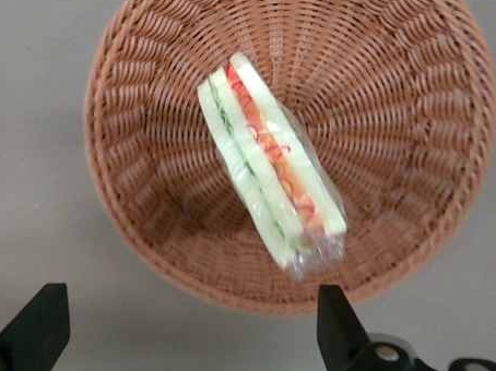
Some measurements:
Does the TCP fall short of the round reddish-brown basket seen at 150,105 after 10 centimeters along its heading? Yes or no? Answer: yes
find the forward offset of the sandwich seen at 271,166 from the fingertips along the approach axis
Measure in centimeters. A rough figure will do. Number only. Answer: 11
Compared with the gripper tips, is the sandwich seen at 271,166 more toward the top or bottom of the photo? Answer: top
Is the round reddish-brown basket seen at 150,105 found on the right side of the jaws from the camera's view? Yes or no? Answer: no
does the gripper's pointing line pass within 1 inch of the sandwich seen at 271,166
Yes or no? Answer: no
